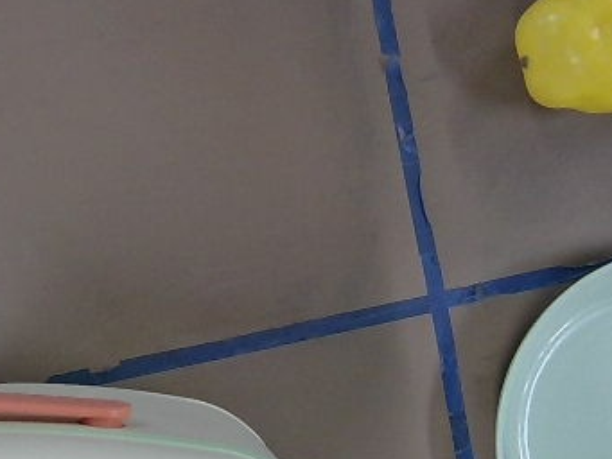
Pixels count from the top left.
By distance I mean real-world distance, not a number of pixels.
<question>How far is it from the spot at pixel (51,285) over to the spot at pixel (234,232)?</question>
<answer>9.6 centimetres or so.</answer>
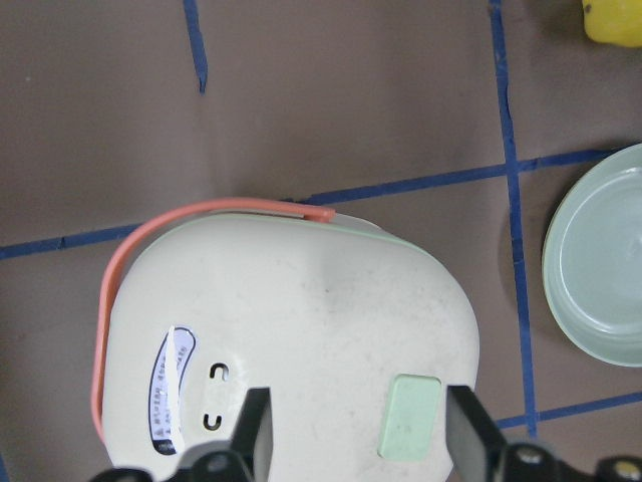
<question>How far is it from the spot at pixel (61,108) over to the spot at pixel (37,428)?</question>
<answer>27.1 centimetres or so.</answer>
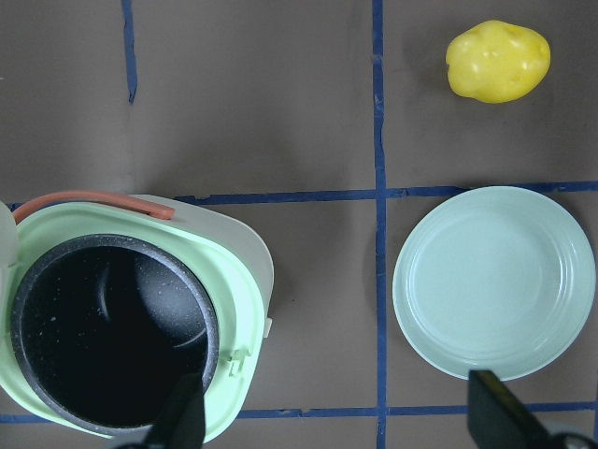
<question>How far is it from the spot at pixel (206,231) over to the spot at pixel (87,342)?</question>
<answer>14.1 centimetres or so.</answer>
